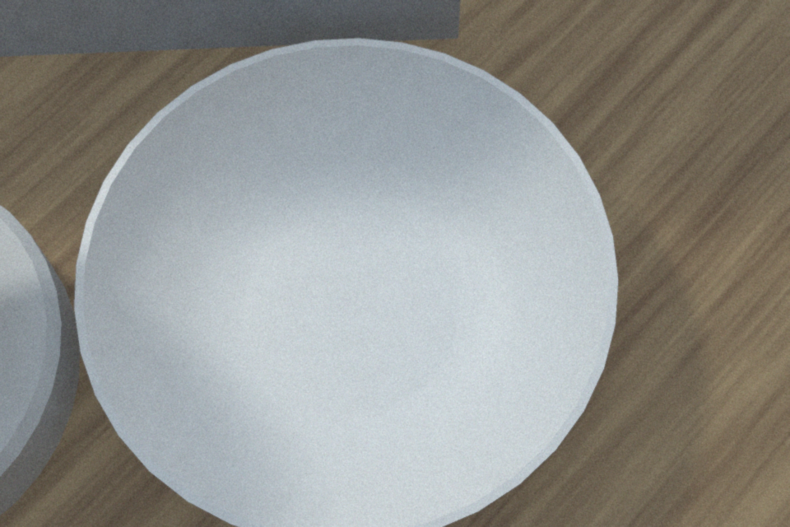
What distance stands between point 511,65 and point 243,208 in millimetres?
123

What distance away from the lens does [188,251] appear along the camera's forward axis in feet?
1.569

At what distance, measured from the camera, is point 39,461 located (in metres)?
0.449

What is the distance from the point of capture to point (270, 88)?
1.582ft

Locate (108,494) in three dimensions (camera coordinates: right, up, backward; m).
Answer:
(-0.101, -0.082, -0.456)

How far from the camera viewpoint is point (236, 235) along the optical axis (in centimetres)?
48.7

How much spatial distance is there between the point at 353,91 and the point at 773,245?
0.169 meters

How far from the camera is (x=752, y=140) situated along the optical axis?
50.5 cm

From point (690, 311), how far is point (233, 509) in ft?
0.603

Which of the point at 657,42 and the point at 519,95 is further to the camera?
the point at 657,42

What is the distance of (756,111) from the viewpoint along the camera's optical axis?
51.0 centimetres

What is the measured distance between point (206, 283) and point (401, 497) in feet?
0.366

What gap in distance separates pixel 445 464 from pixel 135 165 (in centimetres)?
15.3

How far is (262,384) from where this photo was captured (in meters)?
0.466

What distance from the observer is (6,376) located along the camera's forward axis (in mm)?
437

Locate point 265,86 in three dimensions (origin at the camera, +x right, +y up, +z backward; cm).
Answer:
(-4.8, 6.6, -48.1)

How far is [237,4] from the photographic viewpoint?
0.496m

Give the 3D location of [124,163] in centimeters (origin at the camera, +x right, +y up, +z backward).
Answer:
(-9.6, 3.6, -46.0)

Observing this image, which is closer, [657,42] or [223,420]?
[223,420]

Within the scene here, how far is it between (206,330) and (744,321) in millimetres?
198
